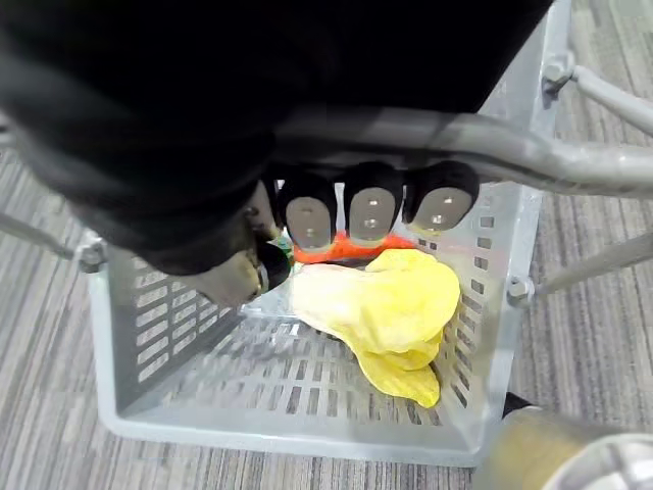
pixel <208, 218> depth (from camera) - 6.5 cm
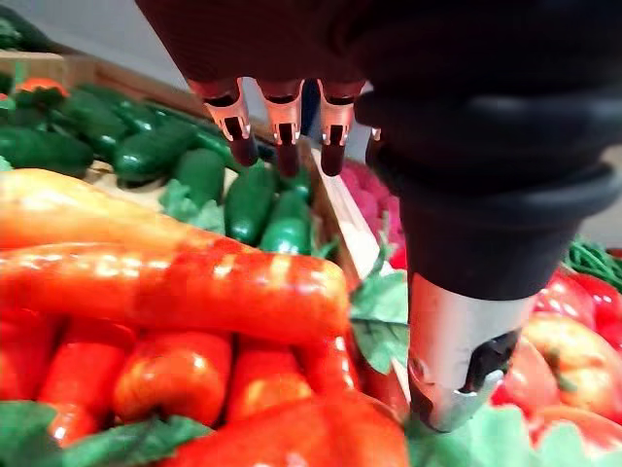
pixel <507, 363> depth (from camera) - 7.4 cm
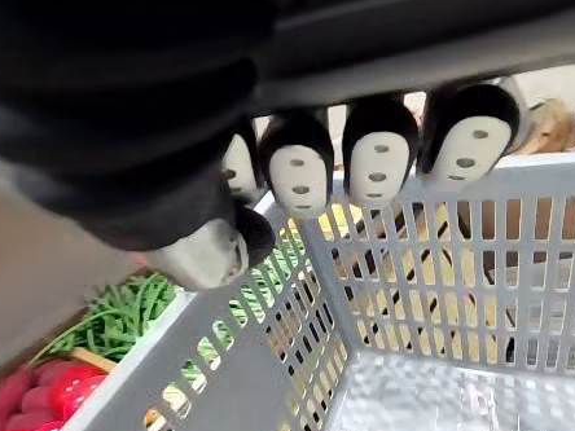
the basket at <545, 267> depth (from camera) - 27.3 cm
